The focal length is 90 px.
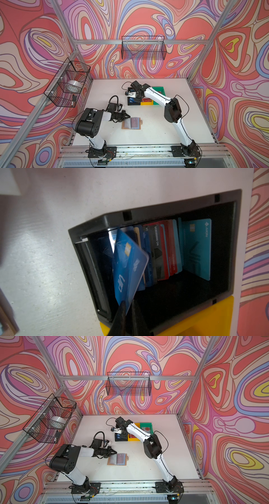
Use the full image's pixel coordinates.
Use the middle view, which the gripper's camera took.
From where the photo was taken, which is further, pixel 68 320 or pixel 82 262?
pixel 68 320

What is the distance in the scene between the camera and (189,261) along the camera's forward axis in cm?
16.6

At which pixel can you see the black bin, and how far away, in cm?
(160, 210), 7.5 cm

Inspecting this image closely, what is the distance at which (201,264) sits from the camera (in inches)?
5.72

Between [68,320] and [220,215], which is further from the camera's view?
[68,320]

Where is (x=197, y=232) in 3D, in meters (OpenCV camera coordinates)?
(0.102, -0.027, 0.139)

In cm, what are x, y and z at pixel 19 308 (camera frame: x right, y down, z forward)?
(-15.2, 7.4, 13.0)

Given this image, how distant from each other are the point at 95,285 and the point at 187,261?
158mm

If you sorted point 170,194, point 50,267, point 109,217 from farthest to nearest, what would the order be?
point 170,194 → point 50,267 → point 109,217

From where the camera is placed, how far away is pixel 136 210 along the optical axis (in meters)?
0.070

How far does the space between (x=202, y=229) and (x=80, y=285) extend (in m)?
0.196

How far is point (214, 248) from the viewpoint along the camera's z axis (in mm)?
124

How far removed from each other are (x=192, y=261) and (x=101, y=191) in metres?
0.177

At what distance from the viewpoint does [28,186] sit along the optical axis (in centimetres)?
11.1

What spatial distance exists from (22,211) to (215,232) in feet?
0.784

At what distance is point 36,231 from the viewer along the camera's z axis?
0.394ft

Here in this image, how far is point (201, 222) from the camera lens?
130 mm

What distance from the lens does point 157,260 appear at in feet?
0.491
